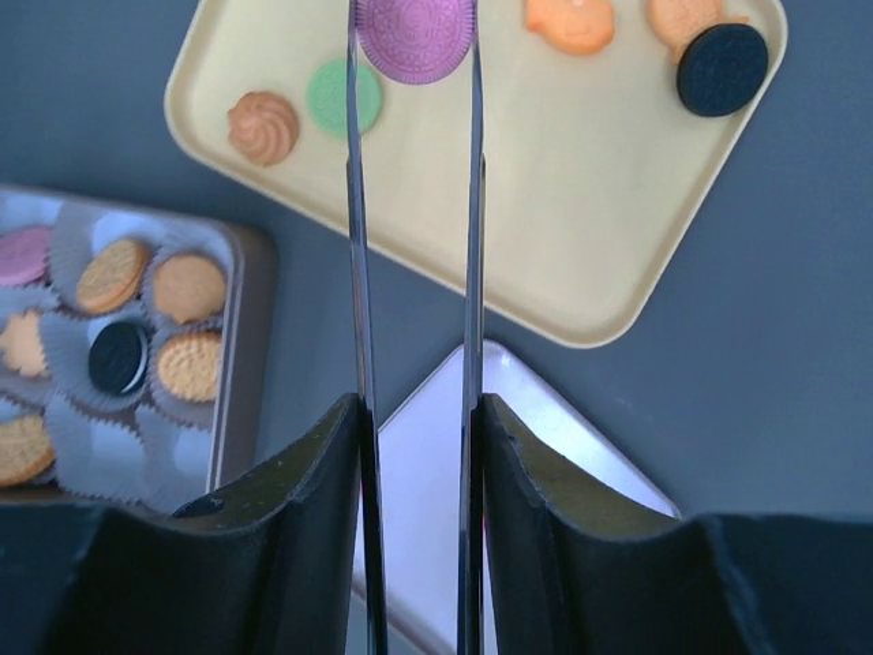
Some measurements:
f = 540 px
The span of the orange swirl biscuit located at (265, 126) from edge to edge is 1.6 inches.
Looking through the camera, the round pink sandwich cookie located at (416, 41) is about 7.8 inches away.
